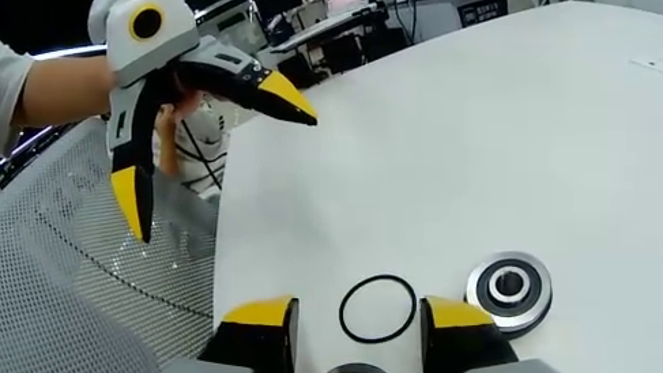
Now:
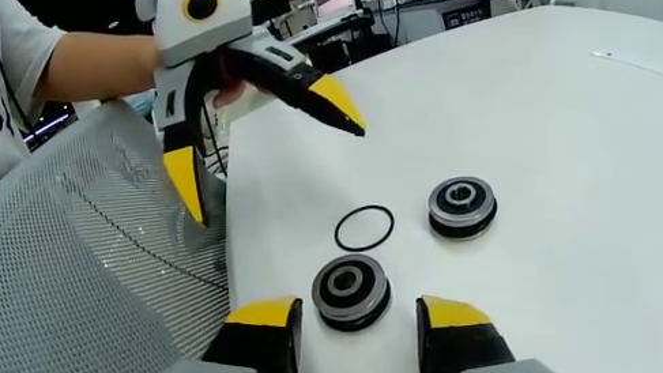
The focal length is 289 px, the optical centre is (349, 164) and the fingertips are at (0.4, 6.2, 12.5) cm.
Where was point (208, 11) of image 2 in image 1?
[154, 29]
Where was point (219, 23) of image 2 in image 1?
[166, 39]
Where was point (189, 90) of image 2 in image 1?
[139, 109]
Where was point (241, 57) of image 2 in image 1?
[192, 68]
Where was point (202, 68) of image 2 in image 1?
[153, 85]
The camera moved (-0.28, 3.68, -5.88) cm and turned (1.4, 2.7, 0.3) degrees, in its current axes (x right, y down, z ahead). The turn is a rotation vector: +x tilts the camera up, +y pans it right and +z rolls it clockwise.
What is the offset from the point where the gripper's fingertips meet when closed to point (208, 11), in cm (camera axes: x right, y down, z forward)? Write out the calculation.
Same point in image 1: (154, 29)
Lens distortion: too large to triangulate
Estimated depth ≈ 16.3 cm
Right of the camera ≈ -9.7 cm
Down from the camera ≈ -10.6 cm
From the fingertips = (right, down, depth) - fingertips = (-9.7, -10.6, 16.3) - (0.4, 6.2, 12.5) = (-10.1, -16.8, 3.8) cm
Between the fingers? no
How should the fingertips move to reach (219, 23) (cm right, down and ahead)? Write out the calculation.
Same point in image 1: (166, 39)
Lens distortion: too large to triangulate
Estimated depth ≈ 17.6 cm
Right of the camera ≈ -9.4 cm
Down from the camera ≈ -10.2 cm
From the fingertips = (right, down, depth) - fingertips = (-9.4, -10.2, 17.6) - (0.4, 6.2, 12.5) = (-9.8, -16.4, 5.1) cm
Between the fingers? no
